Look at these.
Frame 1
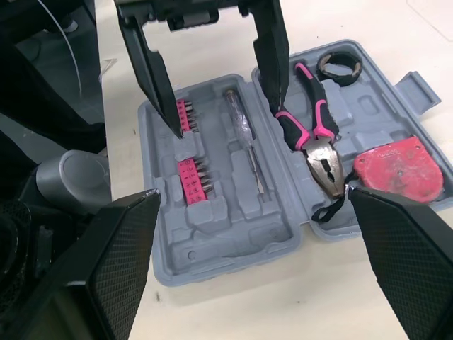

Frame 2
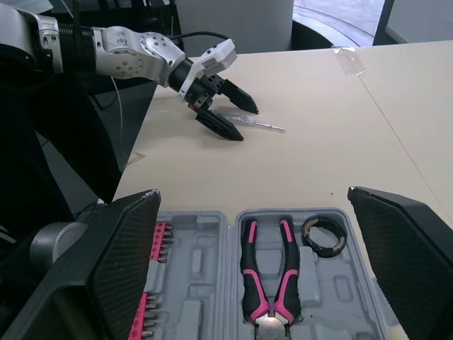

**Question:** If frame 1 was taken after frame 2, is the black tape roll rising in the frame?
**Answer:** yes

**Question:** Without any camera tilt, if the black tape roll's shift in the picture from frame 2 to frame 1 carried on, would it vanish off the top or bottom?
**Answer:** top

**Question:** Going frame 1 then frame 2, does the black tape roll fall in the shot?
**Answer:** yes

